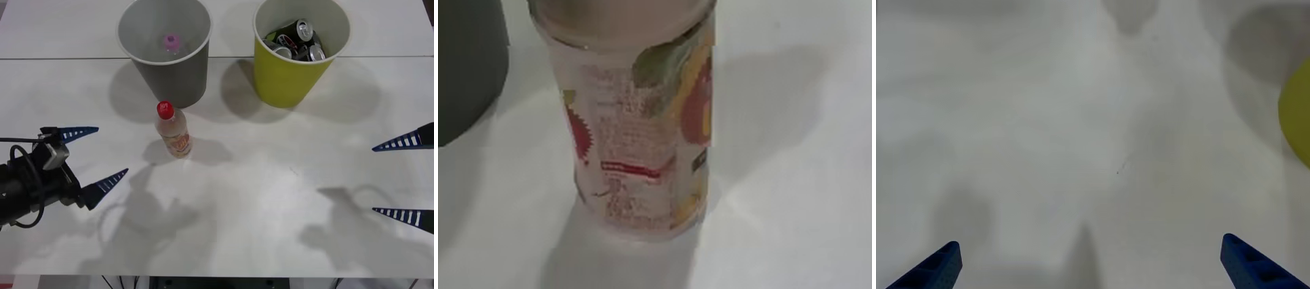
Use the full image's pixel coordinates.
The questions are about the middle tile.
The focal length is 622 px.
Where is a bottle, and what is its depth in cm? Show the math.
Location: (621, 21)
Edge pixels: (528, 3), (714, 3)
Span in the image = 714 - 528 = 186 px
True span ≈ 6.4 cm
Depth = focal length × true span / span in the image = 622 × 6.4 / 186 = 21.4 cm
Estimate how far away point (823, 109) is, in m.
0.348
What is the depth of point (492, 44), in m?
0.367
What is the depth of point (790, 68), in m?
0.368
